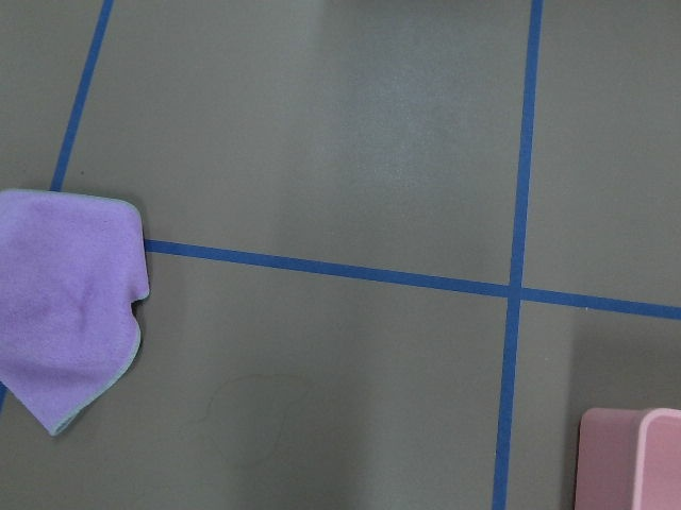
Question: Report the depth value at the spot at (x=96, y=276). (Unit: millimetres)
Answer: 386 millimeters

Question: Range to the spot at (x=433, y=149)? (Unit: millimetres)
Answer: 421 millimeters

Question: How far is the spot at (x=458, y=204) located from the spot at (x=115, y=222)? (Unit: millimetres)
Answer: 278 millimeters

Question: Now find how far the spot at (x=433, y=149) is from the spot at (x=96, y=276). (Unit: millimetres)
Answer: 294 millimeters

